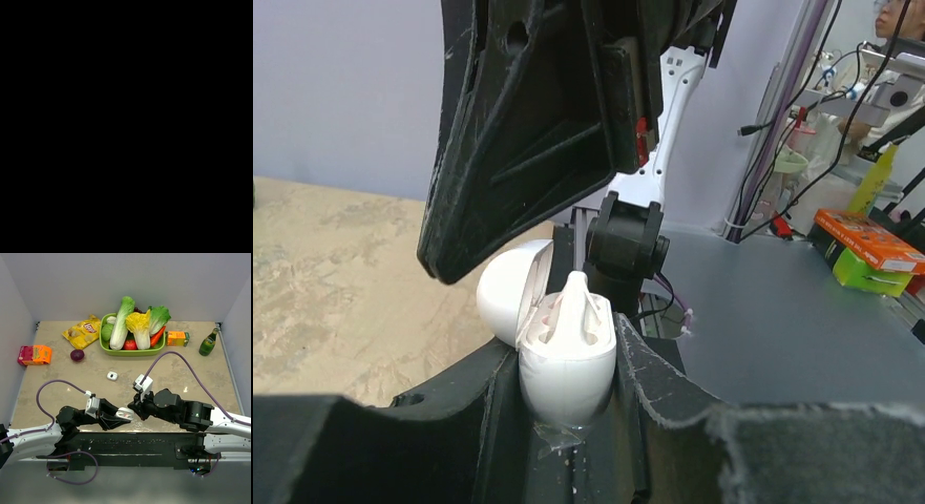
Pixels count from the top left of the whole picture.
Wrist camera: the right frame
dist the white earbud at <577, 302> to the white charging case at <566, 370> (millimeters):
26
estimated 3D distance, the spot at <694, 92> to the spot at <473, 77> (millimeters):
605
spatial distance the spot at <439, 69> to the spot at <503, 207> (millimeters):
596
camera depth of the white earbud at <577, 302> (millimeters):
115
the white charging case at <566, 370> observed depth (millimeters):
92
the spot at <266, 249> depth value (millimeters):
508
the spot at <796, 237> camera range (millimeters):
827
